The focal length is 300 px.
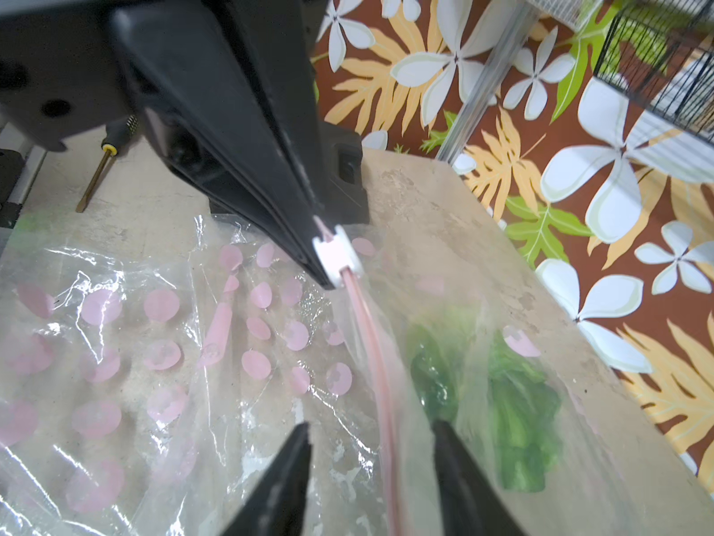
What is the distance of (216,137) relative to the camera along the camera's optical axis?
0.253ft

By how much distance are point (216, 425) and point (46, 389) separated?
11.8 cm

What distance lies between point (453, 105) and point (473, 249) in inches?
14.49

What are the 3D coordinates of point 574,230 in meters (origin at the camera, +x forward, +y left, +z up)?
(0.530, -0.399, 0.064)

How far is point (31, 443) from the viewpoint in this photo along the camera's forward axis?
0.207 meters

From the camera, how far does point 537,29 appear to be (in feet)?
1.897

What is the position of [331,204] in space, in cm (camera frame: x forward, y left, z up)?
(9.6, 0.8, 1.9)

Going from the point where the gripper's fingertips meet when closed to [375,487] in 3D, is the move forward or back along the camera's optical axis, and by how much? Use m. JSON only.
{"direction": "forward", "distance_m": 0.155}

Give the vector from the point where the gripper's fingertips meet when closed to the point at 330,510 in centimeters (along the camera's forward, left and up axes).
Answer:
(13.7, 2.5, -12.3)

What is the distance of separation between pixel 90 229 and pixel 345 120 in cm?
48.8

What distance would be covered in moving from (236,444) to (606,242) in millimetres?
596

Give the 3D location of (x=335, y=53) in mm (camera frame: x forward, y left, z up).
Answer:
(548, 38, 364)

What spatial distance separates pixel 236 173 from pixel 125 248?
305 mm

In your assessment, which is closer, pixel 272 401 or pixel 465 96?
pixel 272 401

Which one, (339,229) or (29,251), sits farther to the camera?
(29,251)

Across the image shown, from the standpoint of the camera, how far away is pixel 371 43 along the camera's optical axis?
0.552 m

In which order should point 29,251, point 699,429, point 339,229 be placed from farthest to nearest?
point 699,429 > point 29,251 > point 339,229

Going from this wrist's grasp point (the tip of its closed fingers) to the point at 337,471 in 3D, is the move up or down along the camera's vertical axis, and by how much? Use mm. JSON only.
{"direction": "down", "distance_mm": 106}

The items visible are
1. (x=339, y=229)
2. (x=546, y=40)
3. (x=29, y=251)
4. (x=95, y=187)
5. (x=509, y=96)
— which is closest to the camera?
(x=339, y=229)

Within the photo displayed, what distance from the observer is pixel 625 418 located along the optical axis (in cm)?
39.5

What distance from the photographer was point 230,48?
0.248 feet

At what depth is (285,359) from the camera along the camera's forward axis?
0.295 m

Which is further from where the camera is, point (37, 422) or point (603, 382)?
point (603, 382)

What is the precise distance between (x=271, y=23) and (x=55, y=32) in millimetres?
45

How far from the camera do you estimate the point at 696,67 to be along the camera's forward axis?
38.2 cm

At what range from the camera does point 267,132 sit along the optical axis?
83mm

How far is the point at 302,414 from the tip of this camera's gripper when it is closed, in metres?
0.195
